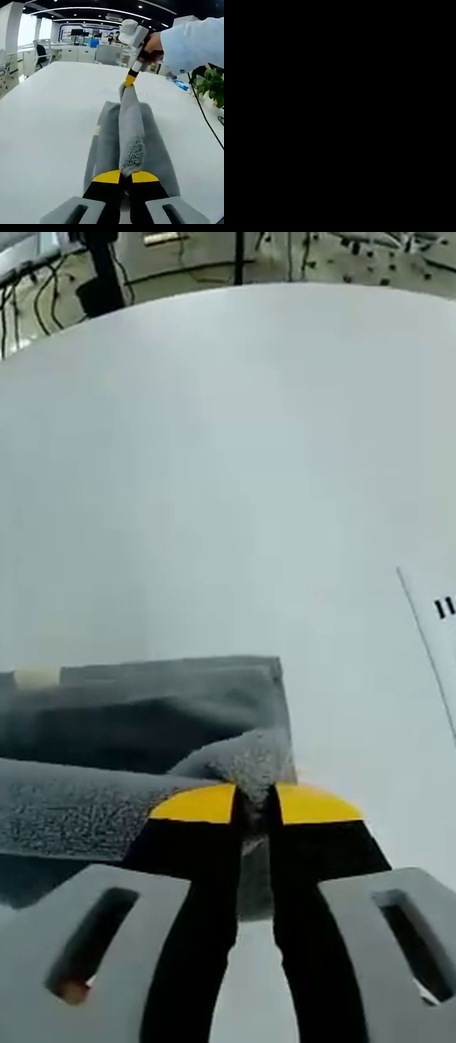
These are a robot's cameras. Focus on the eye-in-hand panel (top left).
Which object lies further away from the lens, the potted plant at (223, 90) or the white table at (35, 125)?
the potted plant
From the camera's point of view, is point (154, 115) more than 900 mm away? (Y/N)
N
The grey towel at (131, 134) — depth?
13.3 cm
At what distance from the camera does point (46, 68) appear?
73.8 cm
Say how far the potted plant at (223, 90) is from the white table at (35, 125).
95.1 cm
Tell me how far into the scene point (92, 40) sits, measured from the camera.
303.9 cm
